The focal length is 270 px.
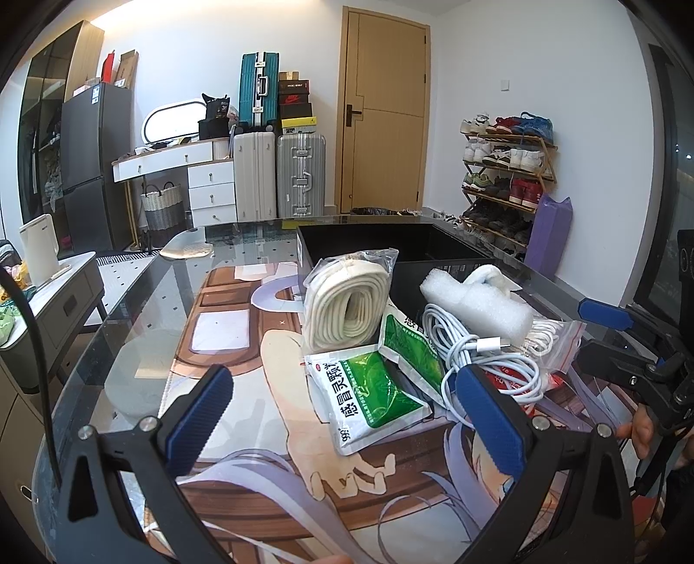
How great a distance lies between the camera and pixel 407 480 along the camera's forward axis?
120 mm

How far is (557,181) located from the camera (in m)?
1.139

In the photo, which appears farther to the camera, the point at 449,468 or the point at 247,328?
the point at 247,328

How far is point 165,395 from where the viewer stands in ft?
0.509

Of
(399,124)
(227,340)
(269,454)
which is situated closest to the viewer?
(269,454)

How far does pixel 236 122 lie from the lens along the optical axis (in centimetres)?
151.6

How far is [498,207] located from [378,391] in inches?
74.33

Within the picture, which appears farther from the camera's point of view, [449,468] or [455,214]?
[455,214]

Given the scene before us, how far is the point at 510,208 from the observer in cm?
152.0

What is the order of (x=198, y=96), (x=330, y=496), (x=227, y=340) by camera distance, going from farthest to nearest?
(x=198, y=96), (x=227, y=340), (x=330, y=496)

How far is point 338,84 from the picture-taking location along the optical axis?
1.846 meters

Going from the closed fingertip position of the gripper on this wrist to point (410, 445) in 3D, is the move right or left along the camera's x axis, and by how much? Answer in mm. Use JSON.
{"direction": "right", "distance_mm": 41}

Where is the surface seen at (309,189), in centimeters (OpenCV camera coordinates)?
(-25.7, -70.4, 179.7)

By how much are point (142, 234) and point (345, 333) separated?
231.5 cm

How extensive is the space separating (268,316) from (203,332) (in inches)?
2.68

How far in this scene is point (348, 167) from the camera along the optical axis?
2281 mm

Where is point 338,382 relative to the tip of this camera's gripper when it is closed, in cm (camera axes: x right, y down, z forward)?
(-0.5, 2.9, 4.4)

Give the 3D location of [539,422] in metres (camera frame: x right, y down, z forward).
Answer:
(0.063, 0.044, 0.061)

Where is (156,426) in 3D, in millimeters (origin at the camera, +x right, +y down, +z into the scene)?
(-56, 41, 56)

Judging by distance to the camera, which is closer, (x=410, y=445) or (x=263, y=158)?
(x=410, y=445)

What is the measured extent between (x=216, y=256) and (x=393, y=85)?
2.506 metres

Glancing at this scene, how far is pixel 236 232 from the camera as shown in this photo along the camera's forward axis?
1.723ft

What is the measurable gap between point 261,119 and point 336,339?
1.878 metres

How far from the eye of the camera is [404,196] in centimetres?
258.3

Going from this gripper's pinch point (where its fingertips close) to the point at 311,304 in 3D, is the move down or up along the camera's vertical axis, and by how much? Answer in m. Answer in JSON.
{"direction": "up", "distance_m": 0.024}

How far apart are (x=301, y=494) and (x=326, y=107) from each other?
2492mm

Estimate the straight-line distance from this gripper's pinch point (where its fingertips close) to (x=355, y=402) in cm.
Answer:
4.9
